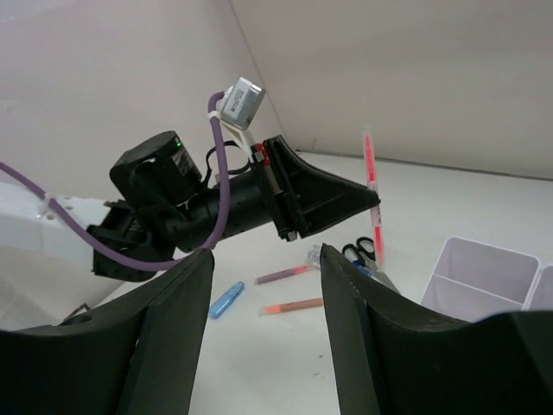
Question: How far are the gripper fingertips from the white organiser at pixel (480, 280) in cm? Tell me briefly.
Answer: Around 36 cm, I'd say.

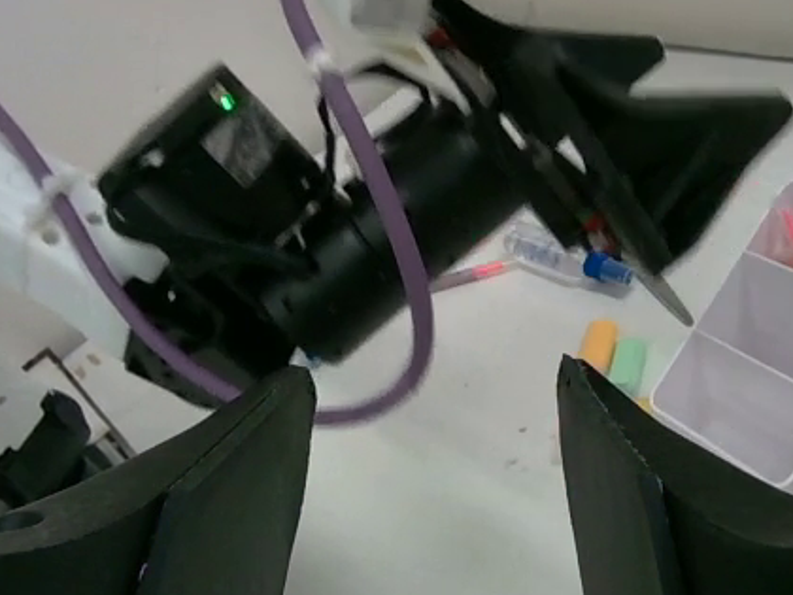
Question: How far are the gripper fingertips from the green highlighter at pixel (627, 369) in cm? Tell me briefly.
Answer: Around 40 cm, I'd say.

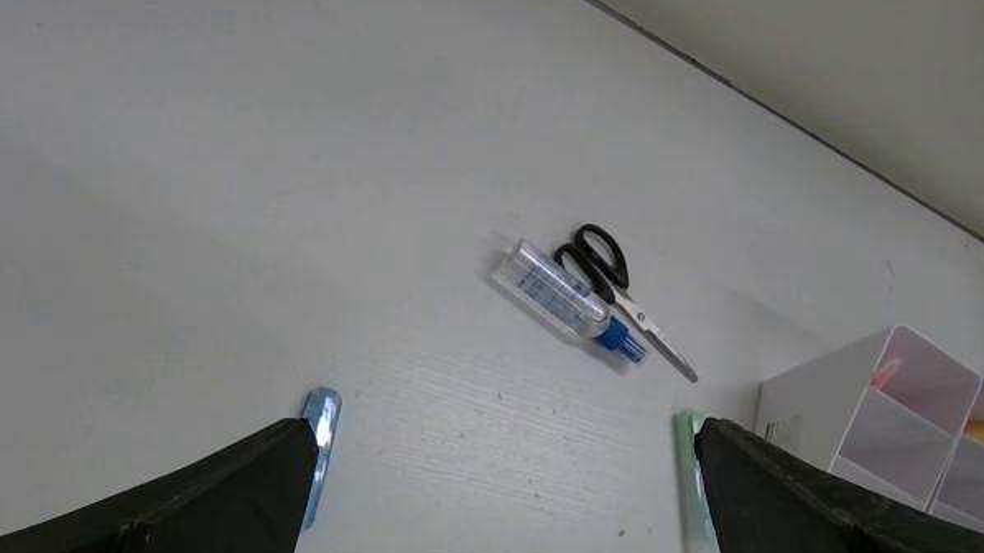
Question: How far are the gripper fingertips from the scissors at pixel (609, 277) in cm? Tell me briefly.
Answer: Around 39 cm, I'd say.

